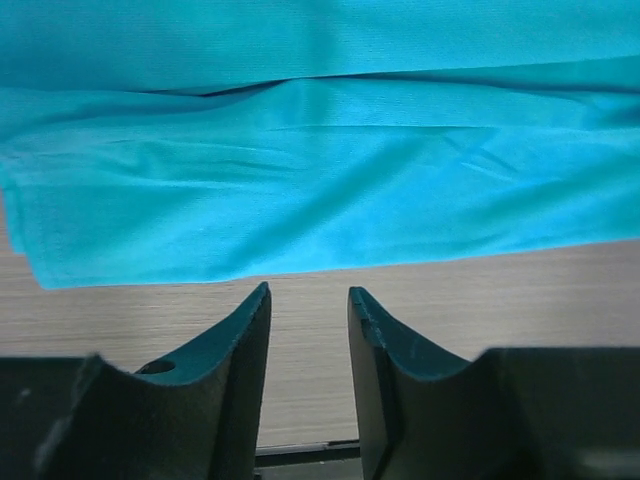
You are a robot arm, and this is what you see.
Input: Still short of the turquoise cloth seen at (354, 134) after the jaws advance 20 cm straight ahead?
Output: nope
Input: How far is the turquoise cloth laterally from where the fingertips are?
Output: 2.2 cm to the right
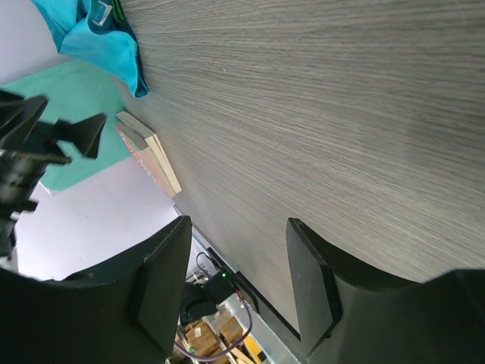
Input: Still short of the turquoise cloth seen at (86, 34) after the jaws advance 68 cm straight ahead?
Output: nope
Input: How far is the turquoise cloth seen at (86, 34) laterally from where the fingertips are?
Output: 19.2 cm to the left
